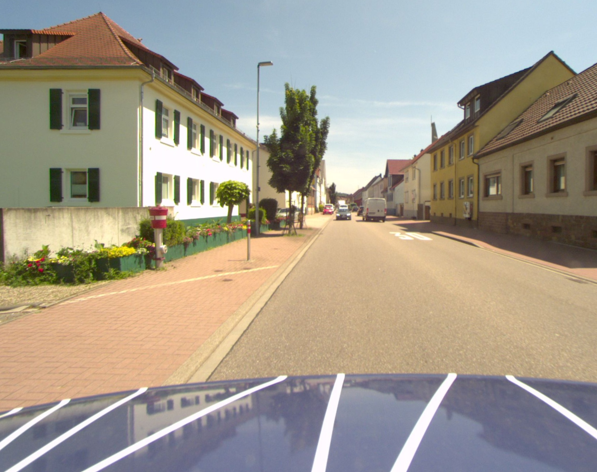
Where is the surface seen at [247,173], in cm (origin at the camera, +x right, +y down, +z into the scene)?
(-454, -600, 3163)

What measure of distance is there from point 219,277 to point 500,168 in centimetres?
1588

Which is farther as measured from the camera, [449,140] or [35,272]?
[449,140]

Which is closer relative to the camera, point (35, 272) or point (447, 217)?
point (35, 272)

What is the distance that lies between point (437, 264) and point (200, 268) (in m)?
6.45

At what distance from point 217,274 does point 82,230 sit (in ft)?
14.4

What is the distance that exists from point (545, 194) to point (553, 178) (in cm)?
76

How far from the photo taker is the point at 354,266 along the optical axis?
895cm

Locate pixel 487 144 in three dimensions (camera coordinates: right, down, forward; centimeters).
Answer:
(1178, -566, 1864)

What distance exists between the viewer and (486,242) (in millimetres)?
13434

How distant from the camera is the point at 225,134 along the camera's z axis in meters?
26.0

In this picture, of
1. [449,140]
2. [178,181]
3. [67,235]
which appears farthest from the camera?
[449,140]

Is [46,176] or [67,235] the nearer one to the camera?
[67,235]

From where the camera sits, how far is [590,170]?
9.91 meters

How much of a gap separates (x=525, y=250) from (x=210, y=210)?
19120mm

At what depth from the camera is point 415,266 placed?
28.6 feet

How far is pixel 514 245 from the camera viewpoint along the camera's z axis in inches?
485

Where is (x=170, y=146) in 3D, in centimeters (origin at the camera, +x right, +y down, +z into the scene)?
(-668, -487, 1847)

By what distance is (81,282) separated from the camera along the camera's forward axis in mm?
6924

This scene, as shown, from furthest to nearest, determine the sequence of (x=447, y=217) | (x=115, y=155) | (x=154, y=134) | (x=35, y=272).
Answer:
(x=447, y=217) > (x=154, y=134) > (x=115, y=155) > (x=35, y=272)

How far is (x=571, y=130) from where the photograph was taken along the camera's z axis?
10633 mm

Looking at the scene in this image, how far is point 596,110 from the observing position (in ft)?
30.9

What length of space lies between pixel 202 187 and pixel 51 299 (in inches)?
645
